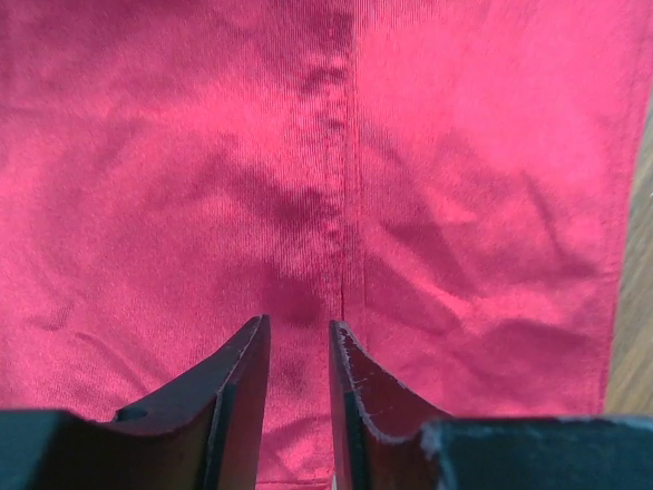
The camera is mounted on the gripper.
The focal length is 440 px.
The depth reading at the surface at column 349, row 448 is 0.066 m.
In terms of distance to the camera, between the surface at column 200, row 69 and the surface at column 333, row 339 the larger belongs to the surface at column 200, row 69.
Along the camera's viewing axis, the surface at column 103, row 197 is 0.160 m out.
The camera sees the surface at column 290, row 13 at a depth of 0.150 m.
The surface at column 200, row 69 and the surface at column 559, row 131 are 0.134 m apart.
